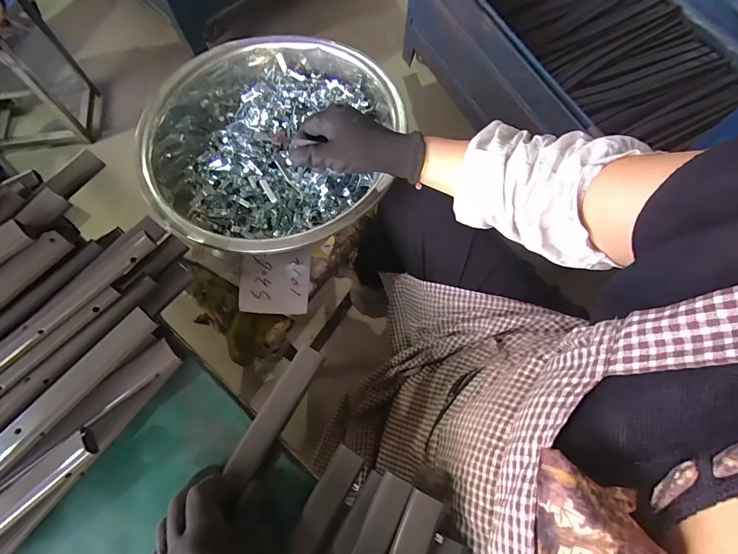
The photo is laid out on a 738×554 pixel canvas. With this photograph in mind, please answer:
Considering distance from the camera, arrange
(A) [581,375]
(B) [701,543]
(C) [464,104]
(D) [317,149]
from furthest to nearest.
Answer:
(C) [464,104], (D) [317,149], (A) [581,375], (B) [701,543]

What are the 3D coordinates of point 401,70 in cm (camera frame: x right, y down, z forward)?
(13.3, -83.6, 152.6)

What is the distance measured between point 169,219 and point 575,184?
481mm

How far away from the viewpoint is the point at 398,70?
1531mm

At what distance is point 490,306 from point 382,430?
236 millimetres

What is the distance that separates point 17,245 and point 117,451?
0.227 meters

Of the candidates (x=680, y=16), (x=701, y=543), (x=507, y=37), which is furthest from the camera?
(x=680, y=16)

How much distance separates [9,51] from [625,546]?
1.654m

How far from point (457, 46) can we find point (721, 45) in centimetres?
104.0

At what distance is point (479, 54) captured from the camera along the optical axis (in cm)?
105.0

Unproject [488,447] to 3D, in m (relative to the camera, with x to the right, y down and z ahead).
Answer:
(0.104, 0.148, 0.328)

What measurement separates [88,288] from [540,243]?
0.465m

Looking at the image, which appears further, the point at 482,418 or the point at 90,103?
the point at 90,103

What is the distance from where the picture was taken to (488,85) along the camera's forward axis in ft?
3.404

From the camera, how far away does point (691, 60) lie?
51.41 inches

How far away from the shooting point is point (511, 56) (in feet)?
3.291

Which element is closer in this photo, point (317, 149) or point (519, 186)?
point (519, 186)

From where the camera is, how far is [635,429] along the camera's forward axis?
18.4cm

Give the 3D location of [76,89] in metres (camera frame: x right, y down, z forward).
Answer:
(-1.113, -0.713, 1.436)

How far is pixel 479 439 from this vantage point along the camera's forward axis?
1.109 ft

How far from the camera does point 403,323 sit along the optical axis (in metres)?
0.621

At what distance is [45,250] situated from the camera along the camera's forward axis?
382 millimetres

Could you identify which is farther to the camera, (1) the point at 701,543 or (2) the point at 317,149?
(2) the point at 317,149
